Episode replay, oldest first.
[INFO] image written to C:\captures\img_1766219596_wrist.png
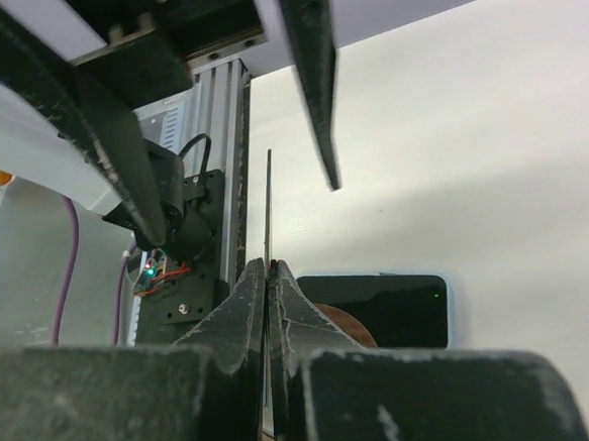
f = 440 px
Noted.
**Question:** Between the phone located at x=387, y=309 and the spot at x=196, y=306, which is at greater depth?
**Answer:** the spot at x=196, y=306

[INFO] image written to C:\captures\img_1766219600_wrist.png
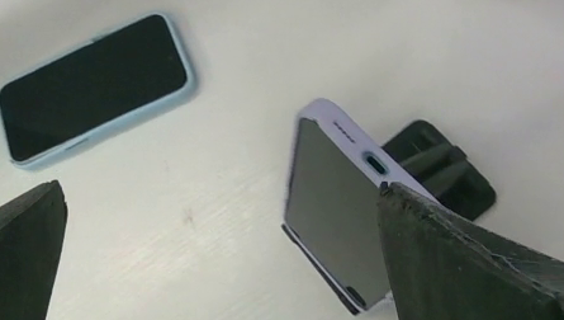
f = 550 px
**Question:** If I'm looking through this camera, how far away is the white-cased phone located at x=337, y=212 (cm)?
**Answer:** ~25.3cm

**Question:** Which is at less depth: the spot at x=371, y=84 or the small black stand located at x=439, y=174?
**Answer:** the small black stand located at x=439, y=174

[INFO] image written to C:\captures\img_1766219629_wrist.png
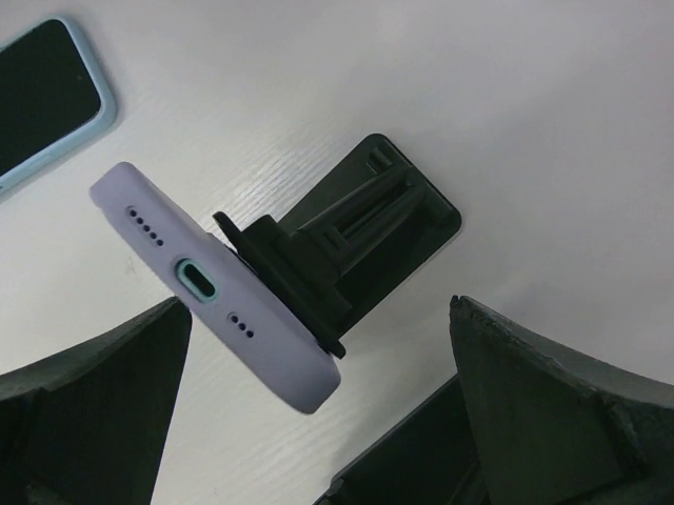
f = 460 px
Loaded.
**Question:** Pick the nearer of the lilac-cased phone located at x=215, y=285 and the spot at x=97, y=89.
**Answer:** the lilac-cased phone located at x=215, y=285

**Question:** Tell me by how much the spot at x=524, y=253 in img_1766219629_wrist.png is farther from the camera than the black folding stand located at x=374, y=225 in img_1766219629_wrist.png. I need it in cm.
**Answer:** ~4.7cm

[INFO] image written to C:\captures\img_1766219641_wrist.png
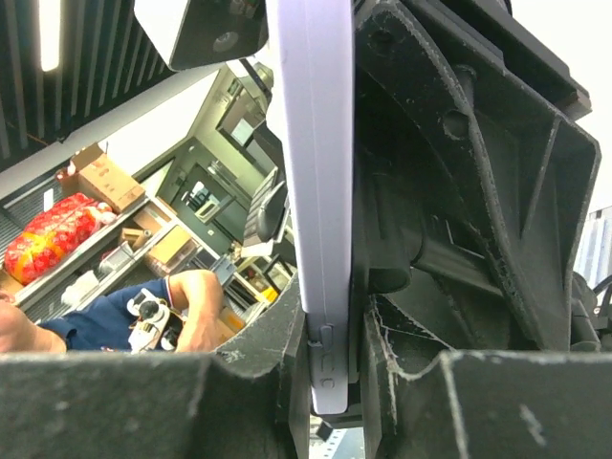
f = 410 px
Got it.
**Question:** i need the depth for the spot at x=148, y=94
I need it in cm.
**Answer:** ~440.7cm

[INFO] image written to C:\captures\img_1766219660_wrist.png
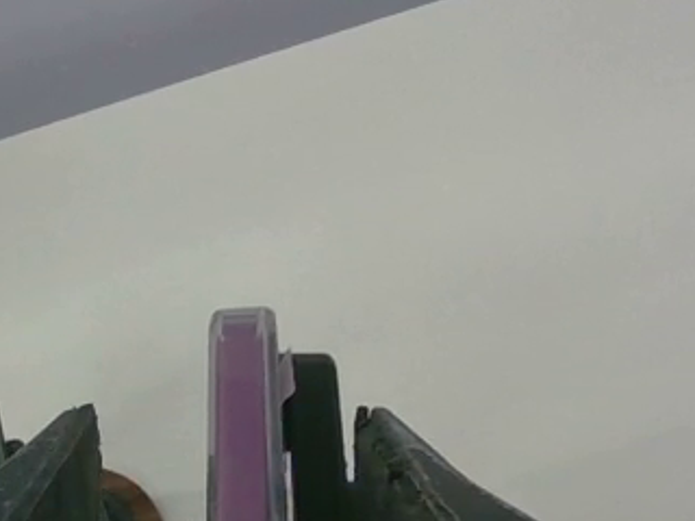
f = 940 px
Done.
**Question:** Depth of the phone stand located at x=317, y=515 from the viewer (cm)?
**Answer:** ~13.2cm

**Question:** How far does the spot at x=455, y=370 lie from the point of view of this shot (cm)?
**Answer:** ~43.4cm

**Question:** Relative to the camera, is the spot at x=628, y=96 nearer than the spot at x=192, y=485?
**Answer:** nope

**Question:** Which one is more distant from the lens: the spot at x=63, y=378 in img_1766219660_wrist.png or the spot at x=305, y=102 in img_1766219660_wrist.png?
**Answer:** the spot at x=305, y=102 in img_1766219660_wrist.png

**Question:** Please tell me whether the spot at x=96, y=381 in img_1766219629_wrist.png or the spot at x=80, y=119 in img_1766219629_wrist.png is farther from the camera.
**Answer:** the spot at x=80, y=119 in img_1766219629_wrist.png

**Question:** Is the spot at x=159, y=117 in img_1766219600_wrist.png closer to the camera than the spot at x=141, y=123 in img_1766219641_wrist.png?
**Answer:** yep

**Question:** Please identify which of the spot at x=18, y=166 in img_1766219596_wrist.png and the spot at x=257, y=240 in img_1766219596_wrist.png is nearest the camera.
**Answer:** the spot at x=18, y=166 in img_1766219596_wrist.png

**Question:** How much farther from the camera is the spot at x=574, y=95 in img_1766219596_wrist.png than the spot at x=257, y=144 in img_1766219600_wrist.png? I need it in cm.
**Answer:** 5.8cm

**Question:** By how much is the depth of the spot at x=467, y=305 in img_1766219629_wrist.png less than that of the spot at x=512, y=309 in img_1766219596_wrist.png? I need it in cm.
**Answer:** 23.2cm

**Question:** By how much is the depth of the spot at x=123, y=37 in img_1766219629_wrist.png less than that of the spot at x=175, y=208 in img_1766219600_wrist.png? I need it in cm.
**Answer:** 10.5cm

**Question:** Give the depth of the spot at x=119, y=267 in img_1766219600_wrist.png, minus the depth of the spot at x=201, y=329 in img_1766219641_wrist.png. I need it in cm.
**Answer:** -54.4cm

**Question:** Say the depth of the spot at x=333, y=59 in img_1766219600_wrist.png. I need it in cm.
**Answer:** ~38.6cm

